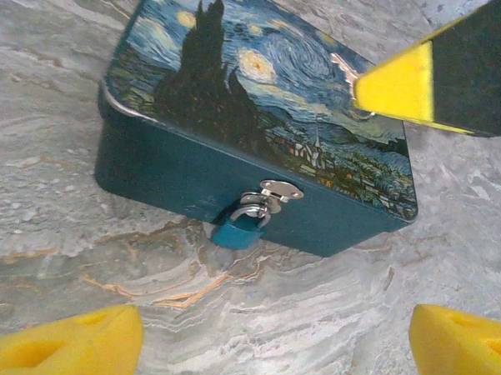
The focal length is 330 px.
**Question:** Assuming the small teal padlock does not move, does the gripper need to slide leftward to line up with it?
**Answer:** Yes

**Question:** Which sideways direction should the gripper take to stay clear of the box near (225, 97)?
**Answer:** Right

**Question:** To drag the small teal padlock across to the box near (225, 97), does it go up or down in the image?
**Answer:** Up

